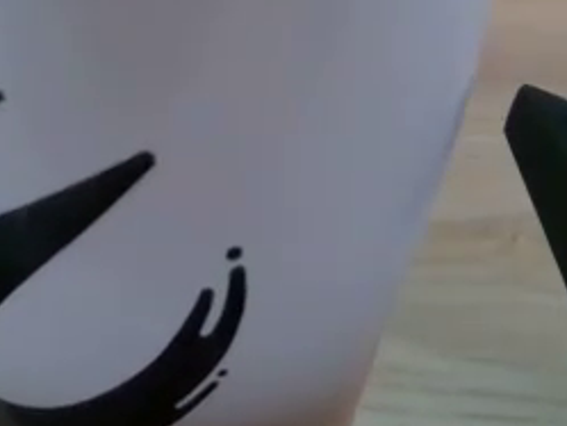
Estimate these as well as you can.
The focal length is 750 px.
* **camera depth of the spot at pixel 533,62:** 13.2in
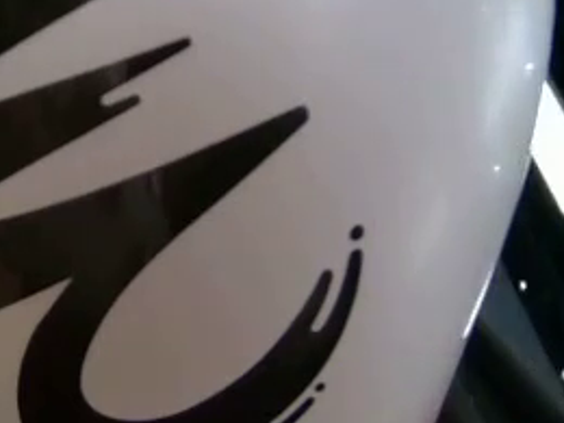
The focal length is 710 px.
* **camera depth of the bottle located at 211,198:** 2.3in
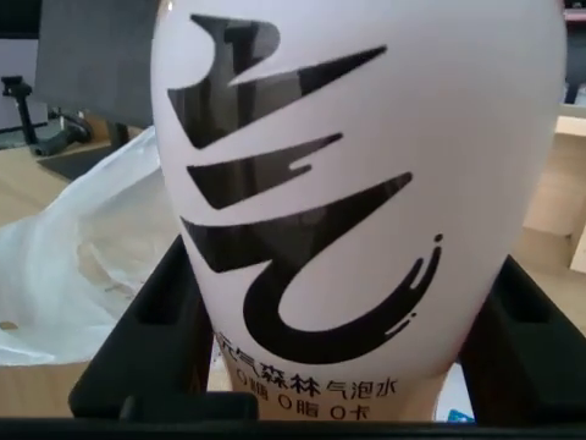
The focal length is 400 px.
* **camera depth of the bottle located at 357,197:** 2.3in
